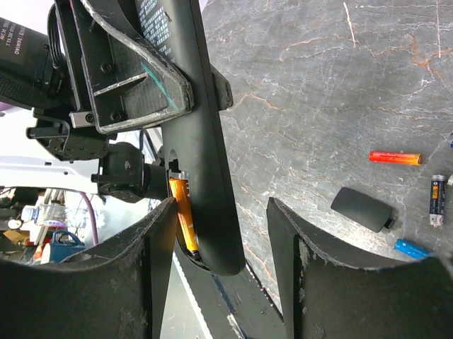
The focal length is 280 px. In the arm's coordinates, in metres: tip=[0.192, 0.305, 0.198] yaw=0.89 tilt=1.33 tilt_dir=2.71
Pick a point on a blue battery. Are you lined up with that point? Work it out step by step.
Blue battery: at (406, 247)
Going straight down, the gripper lands at: (221, 203)
Gap right in the picture ~ 0.040 m
Gap up in the picture ~ -0.019 m
Picture right, in the arm's axes = (cos(yaw), sin(yaw)) = (cos(0.89), sin(0.89)) = (0.629, 0.777)
Picture up, in the arm's axes = (-sin(yaw), cos(yaw)) = (-0.777, 0.629)
Move = gap right * picture right + gap up * picture up = 0.040 * (0.629, 0.777) + (-0.019) * (-0.777, 0.629) = (0.040, 0.019) m
Target = tip + move = (0.192, 0.305) + (0.040, 0.019) = (0.232, 0.324) m
Distance to move = sqrt(0.040**2 + 0.019**2) = 0.044 m
Lined up (within 0.02 m)? 0.044 >= 0.02, so no
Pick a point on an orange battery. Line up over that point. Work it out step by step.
Orange battery: at (178, 185)
Going straight down, the gripper lands at: (221, 203)
Gap right in the picture ~ -0.010 m
Gap up in the picture ~ 0.007 m
Picture right, in the arm's axes = (cos(yaw), sin(yaw)) = (cos(0.89), sin(0.89)) = (0.629, 0.777)
Picture up, in the arm's axes = (-sin(yaw), cos(yaw)) = (-0.777, 0.629)
Move = gap right * picture right + gap up * picture up = -0.010 * (0.629, 0.777) + 0.007 * (-0.777, 0.629) = (-0.012, -0.003) m
Target = tip + move = (0.192, 0.305) + (-0.012, -0.003) = (0.180, 0.302) m
Distance to move = sqrt((-0.012)**2 + (-0.003)**2) = 0.012 m
Lined up before the move (within 0.02 m)? 0.012 < 0.02, so yes
